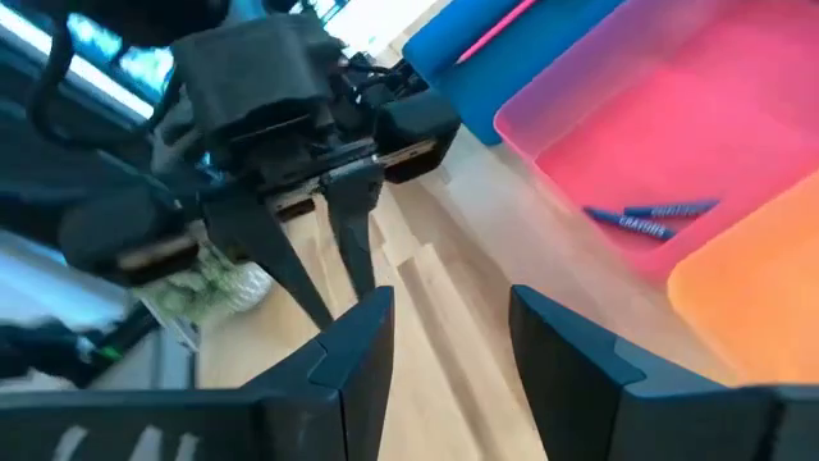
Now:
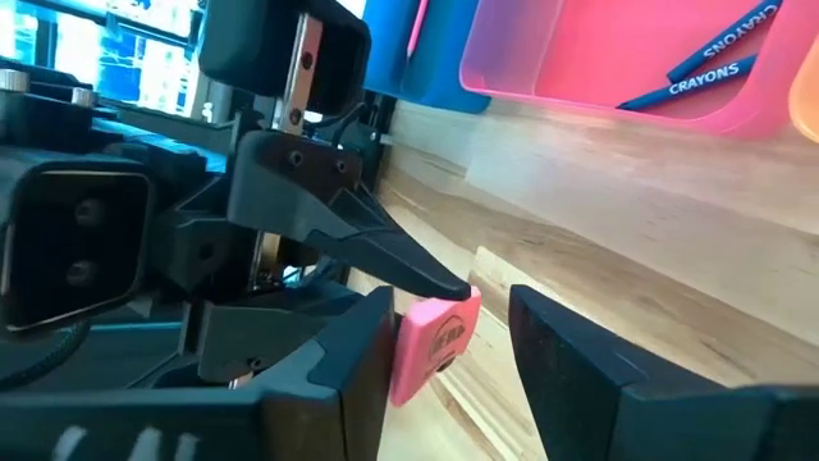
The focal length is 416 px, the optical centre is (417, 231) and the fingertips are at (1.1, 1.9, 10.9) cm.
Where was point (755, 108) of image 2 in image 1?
[657, 264]
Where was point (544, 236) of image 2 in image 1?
[481, 264]
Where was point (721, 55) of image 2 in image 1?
[658, 218]
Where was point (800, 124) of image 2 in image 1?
[669, 291]
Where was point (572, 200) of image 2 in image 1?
[515, 250]
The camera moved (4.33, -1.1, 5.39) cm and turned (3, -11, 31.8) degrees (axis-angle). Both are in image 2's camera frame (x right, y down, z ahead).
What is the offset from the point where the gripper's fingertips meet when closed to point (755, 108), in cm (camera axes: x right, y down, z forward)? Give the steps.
Match in image 1: (657, 264)
Lens distortion: small
With the camera's turn undone = (657, 264) rotated by (-3, 11, -31.8) degrees = (757, 117)
Disparity in y = 117 − 108 = 9 px, too small to triangulate
Depth ≈ 16.2 cm
Right of the camera ≈ 13.4 cm
Down from the camera ≈ -4.9 cm
From the fingertips = (right, down, depth) − fingertips = (13.4, -4.9, 16.2) − (1.1, 1.9, 10.9) = (12.3, -6.8, 5.3) cm
Would closing now pinch that exact spot? no
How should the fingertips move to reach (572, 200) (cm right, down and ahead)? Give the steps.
Match in image 1: (515, 250)
Lens distortion: small
With the camera's turn undone = (515, 250) rotated by (-3, 11, -31.8) degrees = (601, 192)
Disparity in x = 601 − 572 = 29 px
Pixels from centre = 601 − 417 = 184 px
Depth = (focal length × move right − pixels from centre × move ahead) / disparity = (416 × 4.33 − 184 × 5.39) / 29 = (1801.28 − 991.76) / 29 = 809.52 / 29 = 27.9 cm
Right of the camera = (x − centre x) × depth / focal length = (572 − 417) × 27.9 / 416 = 10.4 cm
Down from the camera = (y − centre y) × depth / focal length = (200 − 231) × 27.9 / 416 = -2.1 cm
From the fingertips = (right, down, depth) − fingertips = (10.4, -2.1, 27.9) − (1.1, 1.9, 10.9) = (9.3, -4.0, 17.0) cm
Would closing now pinch that exact spot? no
